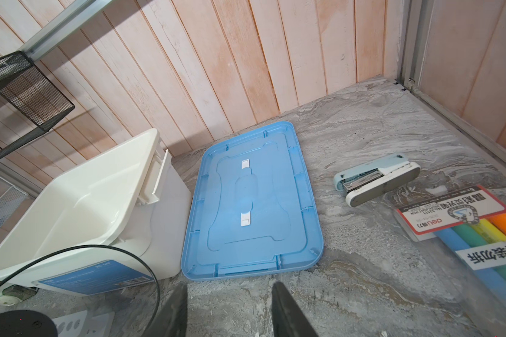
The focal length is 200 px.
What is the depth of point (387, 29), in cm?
41.8
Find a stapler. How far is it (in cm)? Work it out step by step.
Position in the image: (367, 180)
Edges: (370, 162), (384, 192)
Size in the image = √((384 − 370)² + (192 − 162)²) = 33 px
Physical size ≈ 4.7 cm
Distance = focal length × physical size / size in the image = 200 × 4.7 / 33 = 28.5 cm
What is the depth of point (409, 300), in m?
0.223
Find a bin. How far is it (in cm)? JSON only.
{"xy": [90, 206], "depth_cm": 52.7}
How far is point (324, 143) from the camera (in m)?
0.415
